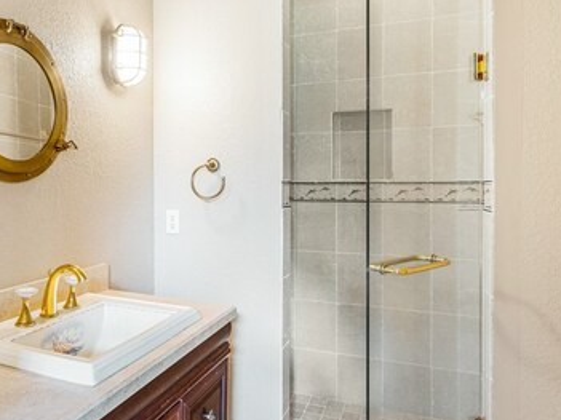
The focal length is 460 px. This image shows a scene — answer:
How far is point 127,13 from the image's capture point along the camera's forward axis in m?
1.89

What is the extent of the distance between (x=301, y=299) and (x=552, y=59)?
5.40 ft

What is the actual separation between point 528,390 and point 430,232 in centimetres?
62

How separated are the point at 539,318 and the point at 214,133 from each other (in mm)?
1381

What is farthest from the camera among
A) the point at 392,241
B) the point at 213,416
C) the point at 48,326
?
the point at 392,241

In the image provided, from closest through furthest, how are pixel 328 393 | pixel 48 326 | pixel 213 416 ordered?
pixel 48 326
pixel 213 416
pixel 328 393

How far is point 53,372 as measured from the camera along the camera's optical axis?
0.98 metres

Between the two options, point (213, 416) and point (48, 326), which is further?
point (213, 416)

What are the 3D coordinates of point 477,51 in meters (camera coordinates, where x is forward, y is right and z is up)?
(1.88, 0.71, 0.60)

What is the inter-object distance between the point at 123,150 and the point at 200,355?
95 centimetres

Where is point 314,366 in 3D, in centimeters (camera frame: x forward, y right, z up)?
(276, 16, -88)

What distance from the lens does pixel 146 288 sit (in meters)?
2.08

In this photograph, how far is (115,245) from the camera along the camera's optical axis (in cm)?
186

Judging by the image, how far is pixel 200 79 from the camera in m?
2.04

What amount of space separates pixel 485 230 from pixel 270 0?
124cm

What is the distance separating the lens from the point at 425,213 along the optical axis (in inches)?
77.1

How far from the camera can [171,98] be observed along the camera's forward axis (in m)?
2.08

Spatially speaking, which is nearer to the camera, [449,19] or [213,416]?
[213,416]

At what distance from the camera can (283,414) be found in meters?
2.06

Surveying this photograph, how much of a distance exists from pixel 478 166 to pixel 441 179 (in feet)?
0.47

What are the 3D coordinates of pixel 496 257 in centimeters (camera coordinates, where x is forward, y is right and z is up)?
(185, 74, -16)

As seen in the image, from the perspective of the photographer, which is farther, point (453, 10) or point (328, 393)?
point (328, 393)

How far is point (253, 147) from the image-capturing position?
1992mm
